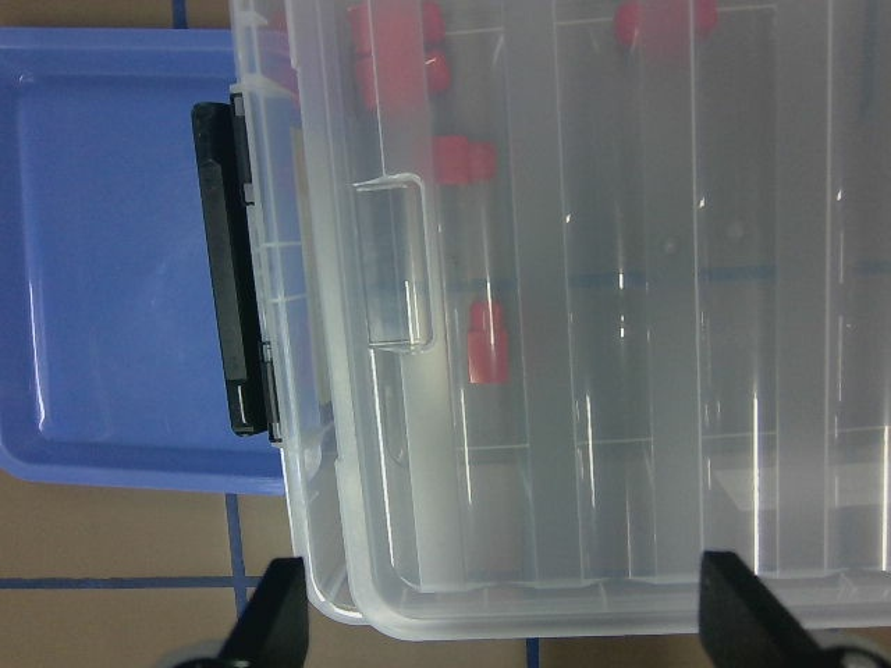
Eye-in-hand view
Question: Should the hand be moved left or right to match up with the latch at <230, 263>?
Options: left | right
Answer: left

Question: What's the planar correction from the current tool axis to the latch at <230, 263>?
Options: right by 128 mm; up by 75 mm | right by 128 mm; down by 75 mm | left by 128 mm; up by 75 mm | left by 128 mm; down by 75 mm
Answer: left by 128 mm; up by 75 mm

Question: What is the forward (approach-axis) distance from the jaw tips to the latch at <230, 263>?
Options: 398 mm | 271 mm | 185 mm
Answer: 185 mm

